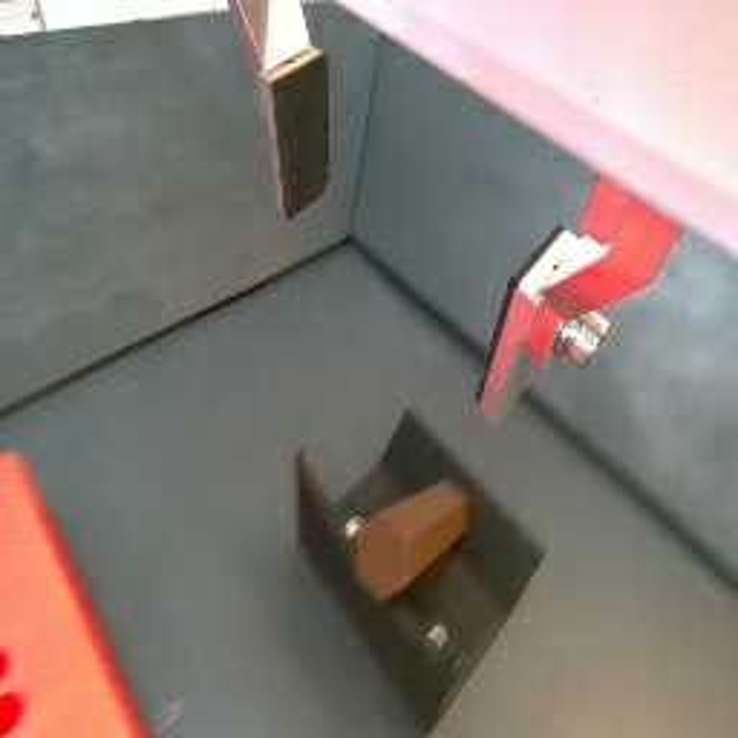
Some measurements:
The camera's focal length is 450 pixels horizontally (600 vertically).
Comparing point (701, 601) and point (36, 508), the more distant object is point (701, 601).
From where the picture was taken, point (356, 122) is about 533 mm away.
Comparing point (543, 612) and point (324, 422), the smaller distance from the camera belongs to point (543, 612).
